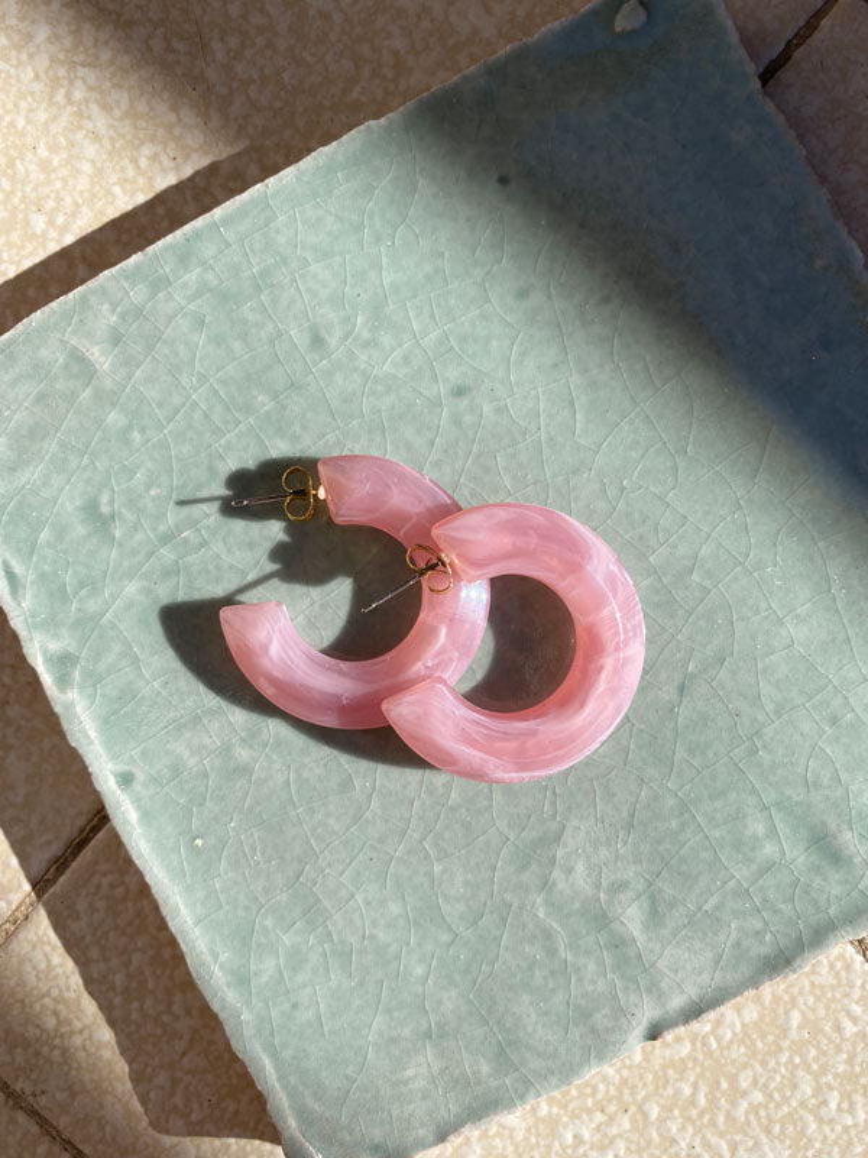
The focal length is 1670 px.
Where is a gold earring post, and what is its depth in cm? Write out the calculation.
Location: (290, 495)
Opposite edges: (230, 504), (324, 489)
Span in the image = sqrt((324 - 230)**2 + (504 - 489)**2) = 95 px
Physical span ~ 1.1 cm
Depth = focal length * physical span / span in the image = 1670 * 1.1 / 95 = 19.3 cm
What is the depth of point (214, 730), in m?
0.198
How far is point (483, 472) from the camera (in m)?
0.198
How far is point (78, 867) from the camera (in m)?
0.216
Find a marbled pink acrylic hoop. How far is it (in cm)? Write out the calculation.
Location: (586, 673)
Opposite edges: (494, 780), (572, 520)
Span in the image = sqrt((572 - 494)**2 + (780 - 520)**2) = 271 px
Physical span ~ 3.1 cm
Depth = focal length * physical span / span in the image = 1670 * 3.1 / 271 = 19.1 cm
